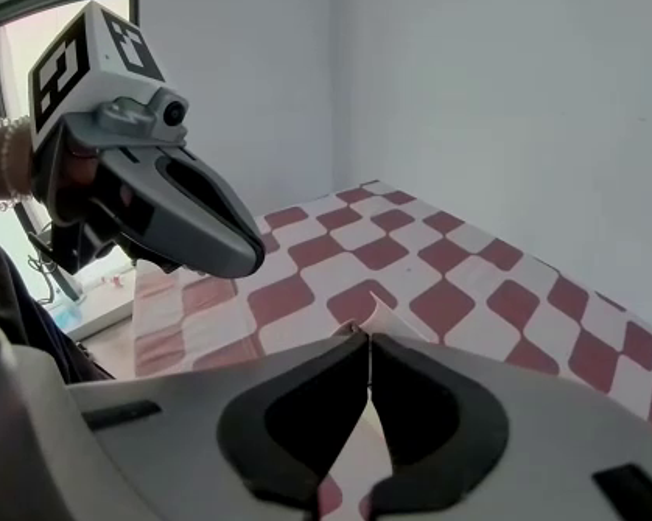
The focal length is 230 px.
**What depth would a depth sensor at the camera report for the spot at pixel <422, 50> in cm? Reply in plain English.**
The spot at pixel <422, 50> has a depth from the camera of 70.2cm.

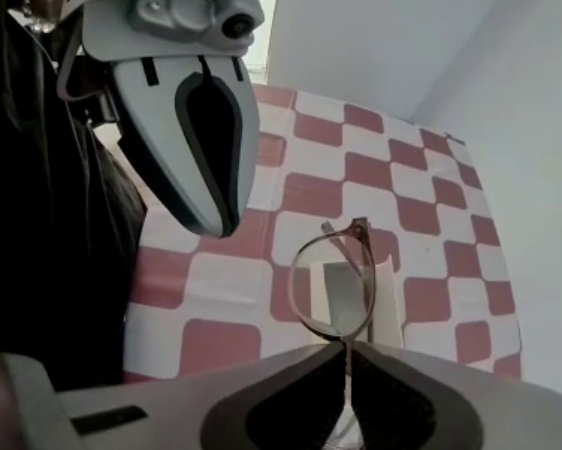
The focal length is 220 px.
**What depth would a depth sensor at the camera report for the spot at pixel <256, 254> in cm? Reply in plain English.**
The spot at pixel <256, 254> has a depth from the camera of 27.6cm.

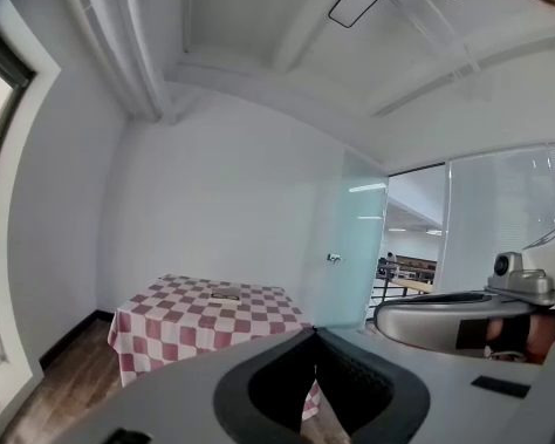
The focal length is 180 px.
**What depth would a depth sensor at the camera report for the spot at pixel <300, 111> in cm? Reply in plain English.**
The spot at pixel <300, 111> has a depth from the camera of 213.6cm.

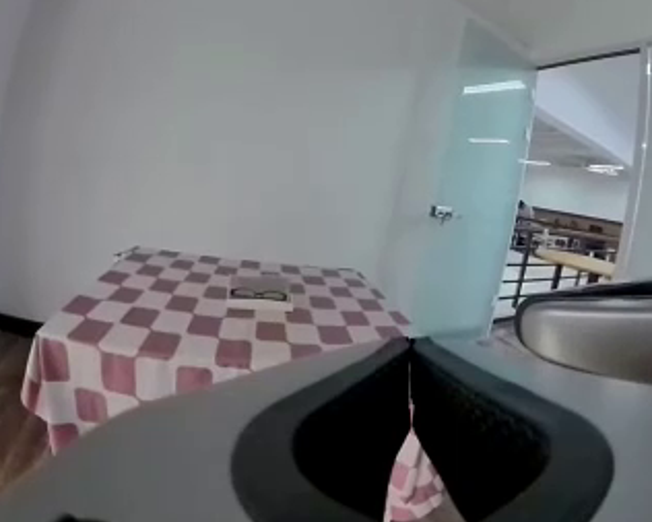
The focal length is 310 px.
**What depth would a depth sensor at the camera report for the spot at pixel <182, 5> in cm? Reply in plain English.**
The spot at pixel <182, 5> has a depth from the camera of 120.8cm.

